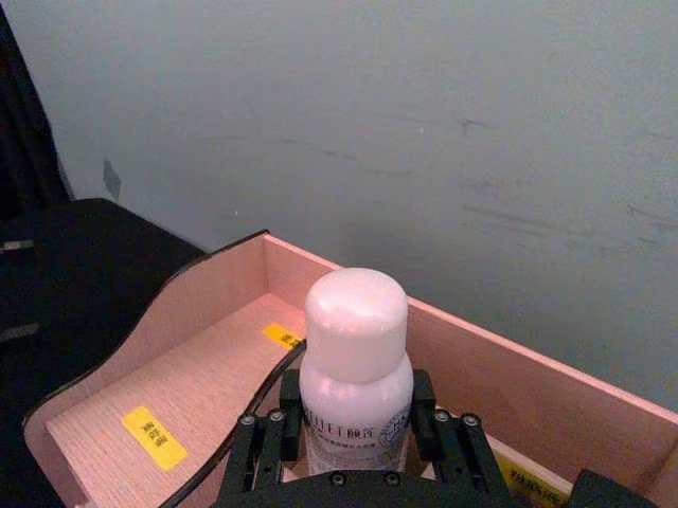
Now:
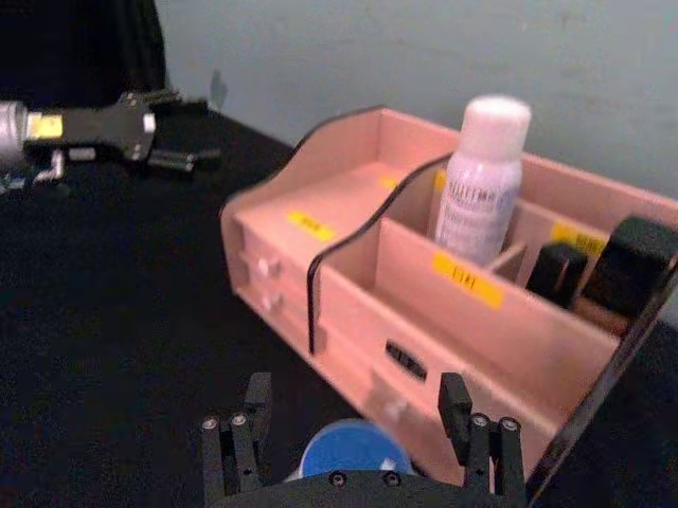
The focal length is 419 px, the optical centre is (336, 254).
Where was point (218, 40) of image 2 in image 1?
[104, 128]
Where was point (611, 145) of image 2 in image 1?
[541, 268]
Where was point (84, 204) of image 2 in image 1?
out of view
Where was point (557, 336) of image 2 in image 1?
out of view
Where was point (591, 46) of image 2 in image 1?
[500, 156]
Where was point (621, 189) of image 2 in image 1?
[561, 372]
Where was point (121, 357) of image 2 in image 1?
out of view
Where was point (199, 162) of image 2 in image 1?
[3, 345]
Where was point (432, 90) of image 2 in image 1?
[332, 194]
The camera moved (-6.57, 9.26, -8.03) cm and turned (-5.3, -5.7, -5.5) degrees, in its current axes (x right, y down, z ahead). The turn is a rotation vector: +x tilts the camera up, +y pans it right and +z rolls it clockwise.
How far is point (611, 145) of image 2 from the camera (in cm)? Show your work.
In image 1: (541, 268)
Lens distortion: small
Without the rotation = (541, 268) rotated by (5.3, 5.7, 5.5) degrees = (595, 252)
Disparity in y = 252 - 145 = 107 px
Pixels from centre = 252 - 254 = -2 px
Depth = (focal length × move down - pixels from centre × move ahead) / disparity = (419 × 9.26 - (-2) × (-8.03)) / 107 = (3879.94 - 16.06) / 107 = 3863.88 / 107 = 36.1 cm
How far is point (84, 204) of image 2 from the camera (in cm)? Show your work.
In image 1: out of view, so can't triangulate
Depth by eye ≈ 51.4 cm
